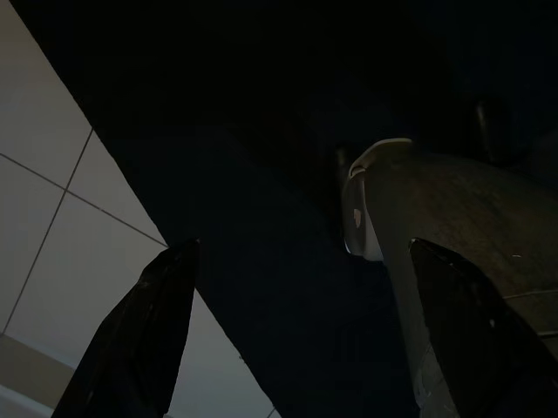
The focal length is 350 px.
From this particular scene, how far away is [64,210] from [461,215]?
0.729 meters

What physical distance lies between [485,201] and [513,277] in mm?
39

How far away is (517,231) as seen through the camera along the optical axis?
0.118 m

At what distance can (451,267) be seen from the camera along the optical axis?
3.37 inches

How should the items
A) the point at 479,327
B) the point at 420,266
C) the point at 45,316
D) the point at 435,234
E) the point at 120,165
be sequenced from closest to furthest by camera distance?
the point at 479,327
the point at 420,266
the point at 435,234
the point at 120,165
the point at 45,316

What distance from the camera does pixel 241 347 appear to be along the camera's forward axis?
0.733m

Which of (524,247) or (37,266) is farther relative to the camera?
(37,266)

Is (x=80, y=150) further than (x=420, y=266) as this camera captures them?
Yes

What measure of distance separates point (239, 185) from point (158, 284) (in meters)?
0.548

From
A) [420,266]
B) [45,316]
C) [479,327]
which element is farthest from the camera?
[45,316]

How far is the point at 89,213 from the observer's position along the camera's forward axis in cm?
67.0

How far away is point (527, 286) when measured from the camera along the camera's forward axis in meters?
0.103

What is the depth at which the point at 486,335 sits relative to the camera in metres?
0.071

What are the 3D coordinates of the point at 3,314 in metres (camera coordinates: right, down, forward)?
(-0.622, 0.236, 0.770)

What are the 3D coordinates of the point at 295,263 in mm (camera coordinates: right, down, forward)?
(29, 101, 658)

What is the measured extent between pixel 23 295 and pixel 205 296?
0.420m

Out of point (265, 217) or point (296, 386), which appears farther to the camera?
point (296, 386)

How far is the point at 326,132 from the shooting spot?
0.590 meters

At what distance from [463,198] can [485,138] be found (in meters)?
0.512

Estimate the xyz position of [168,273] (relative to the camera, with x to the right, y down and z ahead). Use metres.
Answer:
(-0.027, 0.016, 0.084)

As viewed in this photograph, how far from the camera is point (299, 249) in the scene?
648 mm

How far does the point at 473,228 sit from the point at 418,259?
1.37 inches

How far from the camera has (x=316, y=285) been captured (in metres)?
0.673
